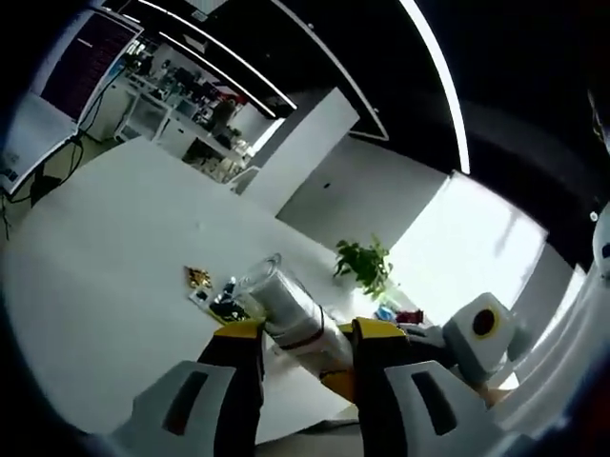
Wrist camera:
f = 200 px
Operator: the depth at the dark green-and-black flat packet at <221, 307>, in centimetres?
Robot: 39.1
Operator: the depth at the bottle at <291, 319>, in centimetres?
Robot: 8.7
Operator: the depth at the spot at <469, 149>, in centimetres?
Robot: 164.9
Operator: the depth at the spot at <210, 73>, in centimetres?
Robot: 370.0
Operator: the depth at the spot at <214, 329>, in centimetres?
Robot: 32.7
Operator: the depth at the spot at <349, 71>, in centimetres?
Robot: 219.2
